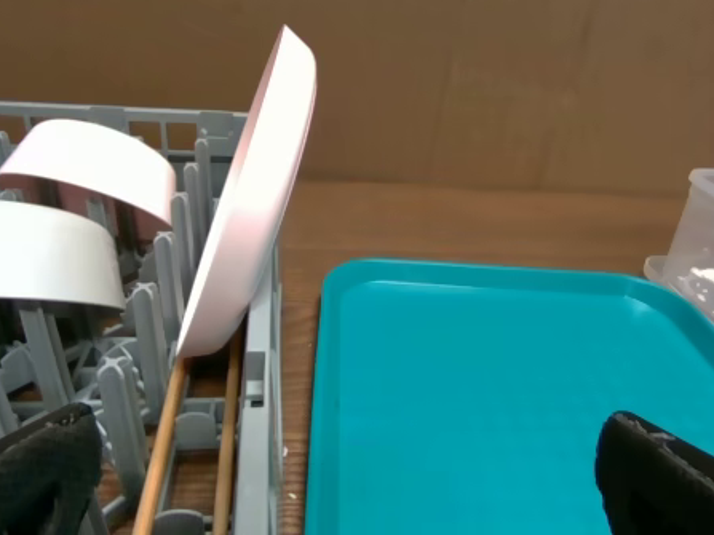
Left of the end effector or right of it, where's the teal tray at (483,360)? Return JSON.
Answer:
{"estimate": "right"}
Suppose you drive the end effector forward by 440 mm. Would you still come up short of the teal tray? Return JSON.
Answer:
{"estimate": false}
